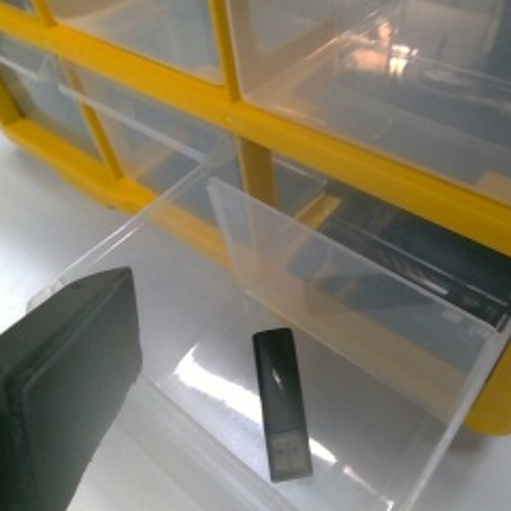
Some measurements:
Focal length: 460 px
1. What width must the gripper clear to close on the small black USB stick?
1.5 centimetres
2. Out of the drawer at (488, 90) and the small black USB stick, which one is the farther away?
the small black USB stick
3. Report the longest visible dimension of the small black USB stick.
5.9 centimetres
